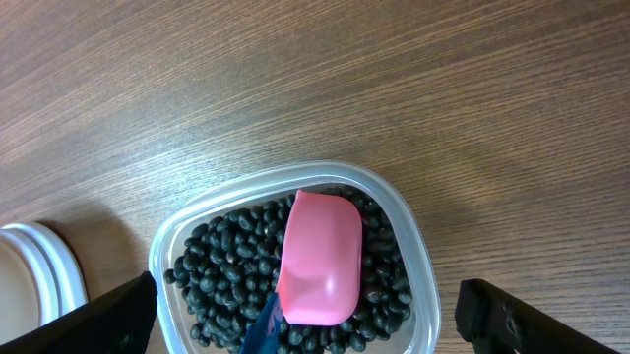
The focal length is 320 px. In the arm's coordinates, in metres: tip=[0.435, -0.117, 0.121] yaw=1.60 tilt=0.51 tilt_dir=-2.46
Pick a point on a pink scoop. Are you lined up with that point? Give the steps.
Pink scoop: at (318, 286)
Spot straight below the gripper: (359, 237)
Offset right in the image ≈ -0.016 m
Offset up in the image ≈ -0.022 m
Image right, in the arm's axes = (cos(yaw), sin(yaw)) = (cos(1.60), sin(1.60)) = (-0.029, 1.000)
Image up, in the arm's axes = (-sin(yaw), cos(yaw)) = (-1.000, -0.029)
Move = offset right × image right + offset up × image up = -0.016 × (-0.029, 1.000) + (-0.022) × (-1.000, -0.029) = (0.022, -0.015) m
Target = tip + move = (0.435, -0.117) + (0.022, -0.015) = (0.457, -0.132) m
Distance to move = √(0.022² + (-0.015)²) = 0.027 m
Lined up (within 0.02 m)? 0.027 ≥ 0.02, so no
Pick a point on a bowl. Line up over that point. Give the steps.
Bowl: at (313, 176)
Spot straight below the gripper: (359, 237)
Offset right in the image ≈ -0.020 m
Offset up in the image ≈ 0.033 m
Image right, in the arm's axes = (cos(yaw), sin(yaw)) = (cos(1.60), sin(1.60)) = (-0.029, 1.000)
Image up, in the arm's axes = (-sin(yaw), cos(yaw)) = (-1.000, -0.029)
Move = offset right × image right + offset up × image up = -0.020 × (-0.029, 1.000) + 0.033 × (-1.000, -0.029) = (-0.032, -0.021) m
Target = tip + move = (0.435, -0.117) + (-0.032, -0.021) = (0.403, -0.138) m
Distance to move = √((-0.032)² + (-0.021)²) = 0.038 m
Lined up before moving (within 0.02 m)? 0.038 ≥ 0.02, so no
